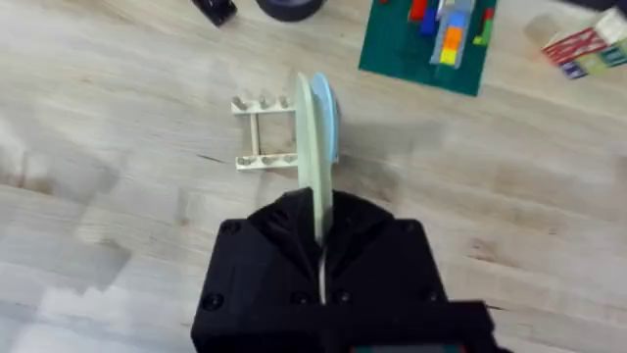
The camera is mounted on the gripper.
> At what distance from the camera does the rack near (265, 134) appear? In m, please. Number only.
0.450
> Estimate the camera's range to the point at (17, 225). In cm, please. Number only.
43.1
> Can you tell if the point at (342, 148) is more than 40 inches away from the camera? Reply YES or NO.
NO
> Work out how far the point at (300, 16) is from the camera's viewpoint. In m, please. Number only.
0.438
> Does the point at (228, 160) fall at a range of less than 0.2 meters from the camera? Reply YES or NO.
NO
